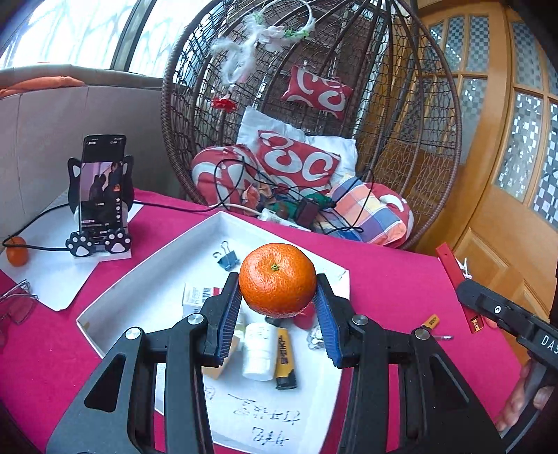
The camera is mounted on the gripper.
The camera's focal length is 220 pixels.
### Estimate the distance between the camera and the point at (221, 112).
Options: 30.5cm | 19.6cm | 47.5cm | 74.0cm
74.0cm

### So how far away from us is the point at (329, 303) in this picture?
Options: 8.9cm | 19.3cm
8.9cm

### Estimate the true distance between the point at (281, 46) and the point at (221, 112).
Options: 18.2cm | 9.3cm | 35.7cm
35.7cm

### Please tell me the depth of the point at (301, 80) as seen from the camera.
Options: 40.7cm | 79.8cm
79.8cm

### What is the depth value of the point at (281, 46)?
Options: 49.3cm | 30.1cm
49.3cm

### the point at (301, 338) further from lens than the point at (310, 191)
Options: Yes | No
No

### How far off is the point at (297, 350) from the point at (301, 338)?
2.0cm

